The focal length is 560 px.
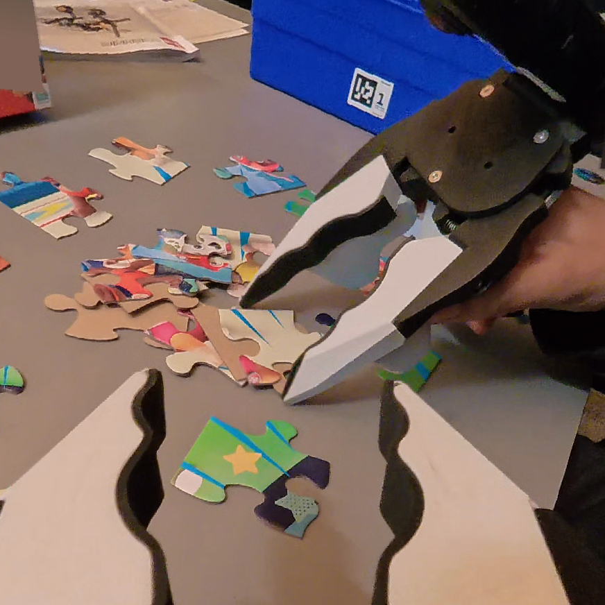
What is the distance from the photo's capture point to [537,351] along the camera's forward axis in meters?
0.358

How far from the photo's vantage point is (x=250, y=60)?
632mm

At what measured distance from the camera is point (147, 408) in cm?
11.9

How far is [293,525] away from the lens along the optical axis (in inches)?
8.31

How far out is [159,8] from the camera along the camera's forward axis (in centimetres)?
75.1

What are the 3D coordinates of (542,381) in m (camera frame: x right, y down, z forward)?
(0.142, 0.050, 0.335)

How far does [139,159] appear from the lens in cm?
43.9

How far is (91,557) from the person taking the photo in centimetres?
7.4

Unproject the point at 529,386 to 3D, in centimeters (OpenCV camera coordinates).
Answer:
(13.1, 5.2, 32.8)

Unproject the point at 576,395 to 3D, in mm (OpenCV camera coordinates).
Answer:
(161, 58, 331)

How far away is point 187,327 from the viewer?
0.298m

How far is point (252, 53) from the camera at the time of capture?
627mm
